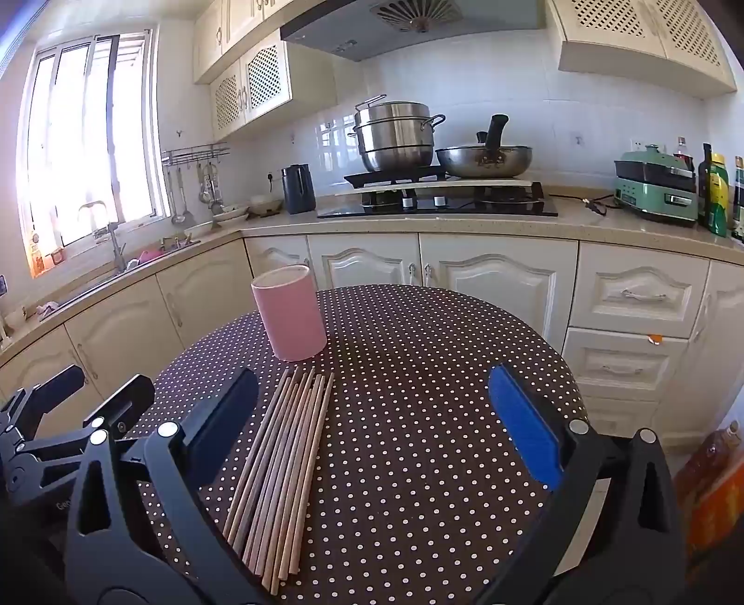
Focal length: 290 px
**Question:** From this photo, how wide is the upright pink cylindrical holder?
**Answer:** Roughly 77 millimetres

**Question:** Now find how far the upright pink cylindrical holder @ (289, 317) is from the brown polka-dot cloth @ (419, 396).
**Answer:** Roughly 180 millimetres

